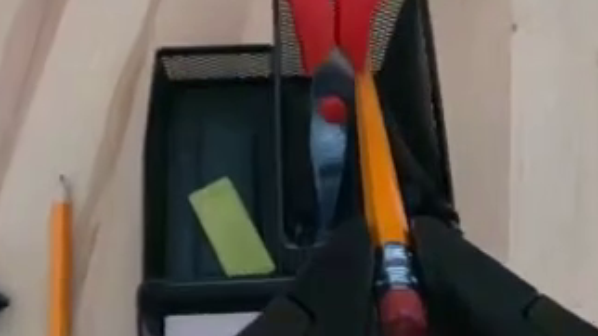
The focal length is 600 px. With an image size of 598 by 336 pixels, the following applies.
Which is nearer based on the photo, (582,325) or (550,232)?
(582,325)

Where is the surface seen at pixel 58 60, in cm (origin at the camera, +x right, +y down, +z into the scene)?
(-11.7, -5.3, 29.7)

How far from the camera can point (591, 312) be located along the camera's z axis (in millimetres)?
266

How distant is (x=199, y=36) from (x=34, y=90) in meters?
0.082

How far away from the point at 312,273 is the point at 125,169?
0.215 meters

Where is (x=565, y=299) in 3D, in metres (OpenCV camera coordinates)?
(0.120, 0.059, 0.268)

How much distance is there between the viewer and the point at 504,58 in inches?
12.06

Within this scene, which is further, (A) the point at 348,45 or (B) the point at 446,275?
(A) the point at 348,45

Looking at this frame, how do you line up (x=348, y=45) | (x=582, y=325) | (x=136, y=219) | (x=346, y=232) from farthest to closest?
(x=136, y=219) > (x=348, y=45) > (x=346, y=232) > (x=582, y=325)

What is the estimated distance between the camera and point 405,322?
0.269 ft

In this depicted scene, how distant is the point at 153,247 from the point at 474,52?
18.6cm

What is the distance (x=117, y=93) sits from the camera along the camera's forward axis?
292mm

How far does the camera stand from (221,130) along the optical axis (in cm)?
26.9

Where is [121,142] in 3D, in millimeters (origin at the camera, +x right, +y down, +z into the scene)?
(-82, -12, 284)

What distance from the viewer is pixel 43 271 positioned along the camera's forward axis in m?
0.264

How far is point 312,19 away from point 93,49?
0.184m

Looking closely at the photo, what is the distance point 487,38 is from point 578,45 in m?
0.050

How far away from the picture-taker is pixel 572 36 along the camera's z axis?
0.312 m

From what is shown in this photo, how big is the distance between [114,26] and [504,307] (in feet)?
0.904

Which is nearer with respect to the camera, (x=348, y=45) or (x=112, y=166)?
(x=348, y=45)

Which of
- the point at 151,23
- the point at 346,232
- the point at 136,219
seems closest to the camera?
the point at 346,232

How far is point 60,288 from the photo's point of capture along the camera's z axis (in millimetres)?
259

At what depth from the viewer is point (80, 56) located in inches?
11.71
